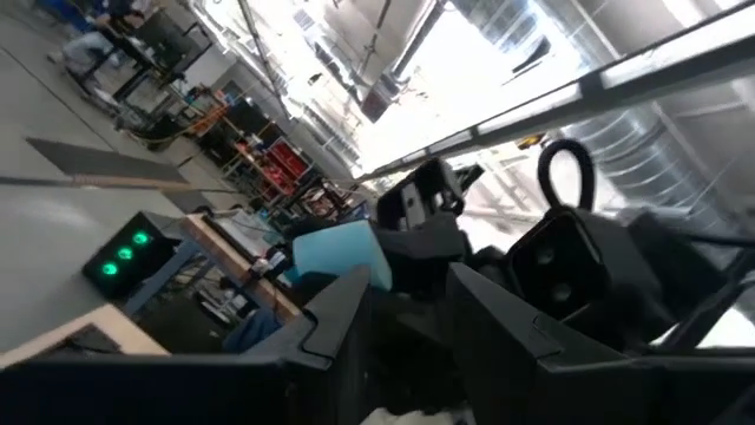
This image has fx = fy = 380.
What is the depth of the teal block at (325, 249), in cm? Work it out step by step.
Physical size ~ 3.6 cm
Endpoints: (292, 246), (385, 256)
Size in pixels = sqrt((385 - 292)**2 + (256 - 246)**2) = 94 px
Depth = focal length * physical size / size in pixels = 380 * 3.6 / 94 = 14.6 cm
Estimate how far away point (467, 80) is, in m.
3.418
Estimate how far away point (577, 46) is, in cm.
224.6
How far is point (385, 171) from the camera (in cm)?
502.1
